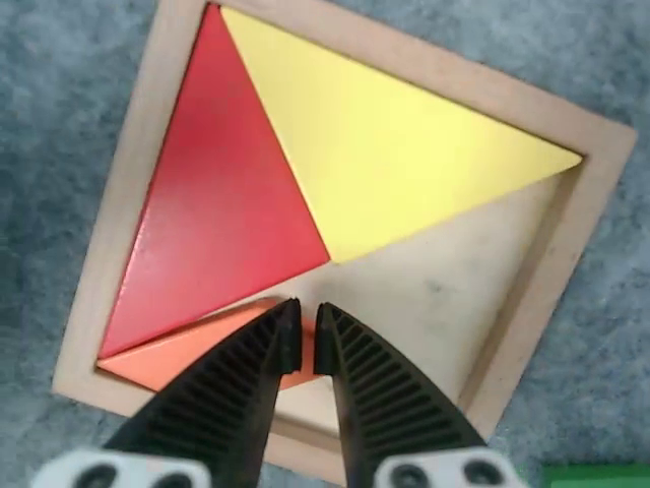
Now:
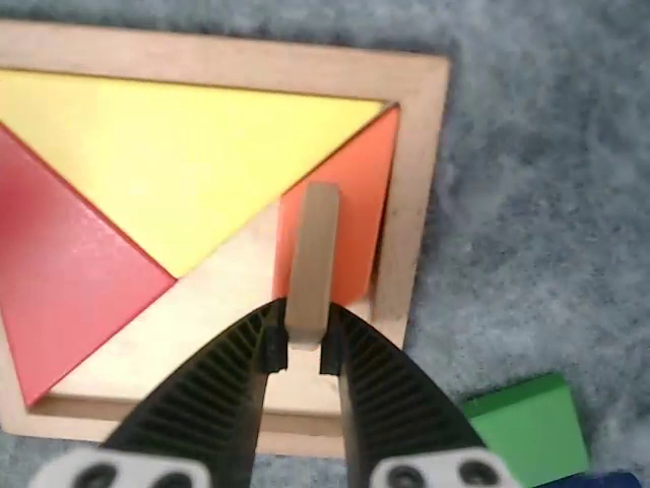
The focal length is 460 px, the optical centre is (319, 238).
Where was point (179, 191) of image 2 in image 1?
[369, 177]
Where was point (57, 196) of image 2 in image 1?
[255, 149]
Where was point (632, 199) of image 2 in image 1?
out of view
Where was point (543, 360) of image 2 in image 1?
[620, 439]
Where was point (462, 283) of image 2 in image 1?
[573, 341]
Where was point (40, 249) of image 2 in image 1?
[211, 195]
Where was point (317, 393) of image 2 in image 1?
hidden
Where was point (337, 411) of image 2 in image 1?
hidden
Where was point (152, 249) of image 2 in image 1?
[319, 225]
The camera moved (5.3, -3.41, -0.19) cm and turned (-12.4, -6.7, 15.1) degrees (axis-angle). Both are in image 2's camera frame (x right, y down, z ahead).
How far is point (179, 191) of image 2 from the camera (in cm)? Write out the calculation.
Same point in image 1: (369, 177)
Lens distortion: small
Corrected for the turn = (369, 177) rotated by (12.4, 6.7, -15.1) degrees = (396, 50)
Parallax in x = 396 - 179 = 217 px
Pixels from centre = 396 - 319 = 77 px
Depth = (focal length * move right - pixels from centre * move ahead) / parallax = (460 * 5.3 - 77 * (-0.19)) / 217 = (2438 - (-14.63)) / 217 = 2452.63 / 217 = 11.3 cm
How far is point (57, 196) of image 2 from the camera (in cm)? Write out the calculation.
Same point in image 1: (255, 149)
Lens distortion: small
Corrected for the turn = (255, 149) rotated by (12.4, 6.7, -15.1) degrees = (271, 57)
Parallax in x = 271 - 57 = 214 px
Pixels from centre = 271 - 319 = -48 px
Depth = (focal length * move right - pixels from centre * move ahead) / parallax = (460 * 5.3 - (-48) * (-0.19)) / 214 = (2438 - 9.12) / 214 = 2428.88 / 214 = 11.3 cm
